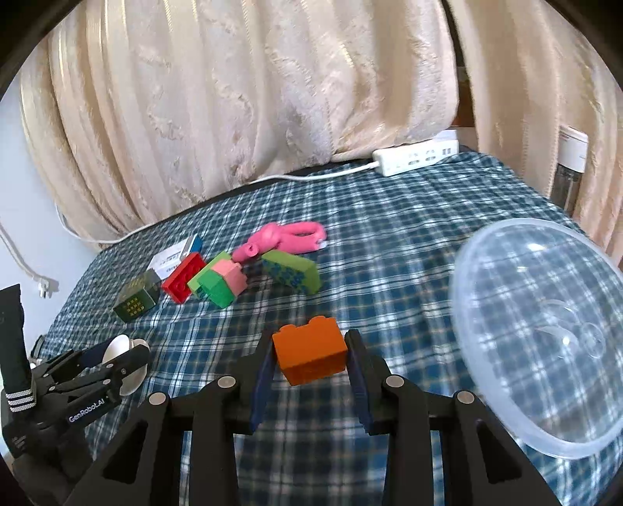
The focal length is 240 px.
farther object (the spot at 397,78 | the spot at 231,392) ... the spot at 397,78
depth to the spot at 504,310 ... 0.152 m
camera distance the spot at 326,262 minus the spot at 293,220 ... -0.088 m
